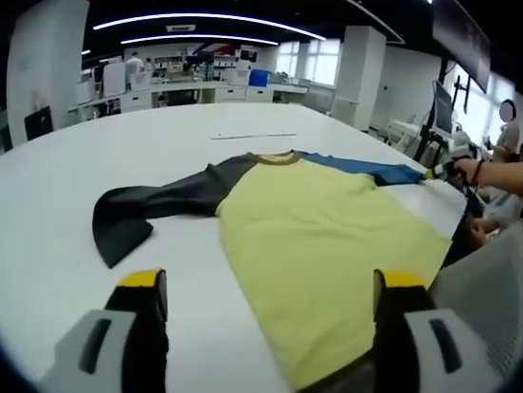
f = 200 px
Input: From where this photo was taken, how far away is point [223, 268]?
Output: 8.8 in
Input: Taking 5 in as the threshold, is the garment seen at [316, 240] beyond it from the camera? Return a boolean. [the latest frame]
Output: true
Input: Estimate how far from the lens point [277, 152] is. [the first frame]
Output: 20.6 in
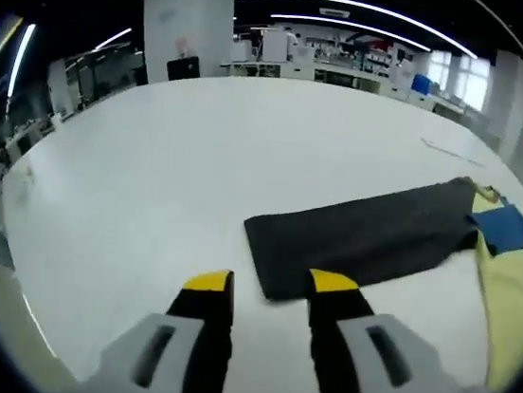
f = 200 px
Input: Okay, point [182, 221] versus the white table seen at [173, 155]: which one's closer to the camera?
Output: point [182, 221]
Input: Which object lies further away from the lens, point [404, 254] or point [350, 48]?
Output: point [350, 48]
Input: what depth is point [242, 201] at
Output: 9.1 in
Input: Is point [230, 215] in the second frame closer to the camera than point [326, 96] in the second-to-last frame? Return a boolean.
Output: true
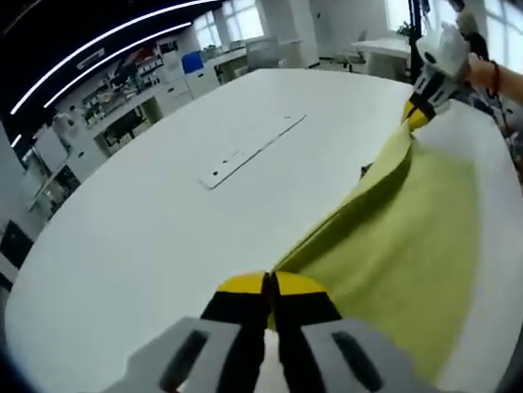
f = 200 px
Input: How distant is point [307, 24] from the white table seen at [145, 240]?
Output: 178.5 in
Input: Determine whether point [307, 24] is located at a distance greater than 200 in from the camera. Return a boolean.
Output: false
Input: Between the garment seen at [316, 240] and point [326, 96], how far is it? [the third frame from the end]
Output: 108.2 in
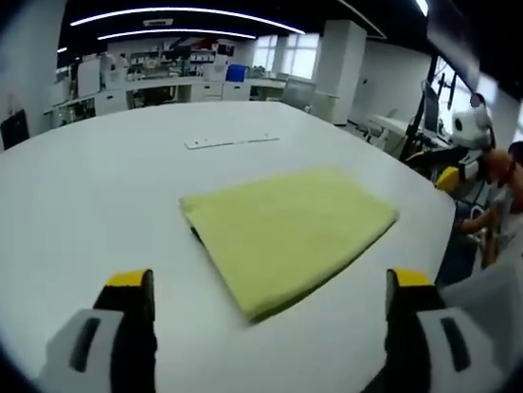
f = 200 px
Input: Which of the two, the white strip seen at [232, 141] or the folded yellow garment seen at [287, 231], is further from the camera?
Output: the white strip
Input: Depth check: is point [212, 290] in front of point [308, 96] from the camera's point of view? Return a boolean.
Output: true
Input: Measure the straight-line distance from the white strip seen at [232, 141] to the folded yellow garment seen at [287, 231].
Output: 14.3 in
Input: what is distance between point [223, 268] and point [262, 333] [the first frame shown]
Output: 3.5 in
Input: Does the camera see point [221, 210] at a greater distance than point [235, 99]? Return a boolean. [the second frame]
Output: false
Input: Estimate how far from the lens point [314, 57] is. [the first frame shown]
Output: 199.6 in
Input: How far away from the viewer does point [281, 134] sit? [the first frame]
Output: 25.9 in
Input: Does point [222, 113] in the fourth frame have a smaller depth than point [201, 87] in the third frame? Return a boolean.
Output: true
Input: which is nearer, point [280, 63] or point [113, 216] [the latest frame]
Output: point [113, 216]
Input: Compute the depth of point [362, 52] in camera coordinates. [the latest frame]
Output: 125.4 in
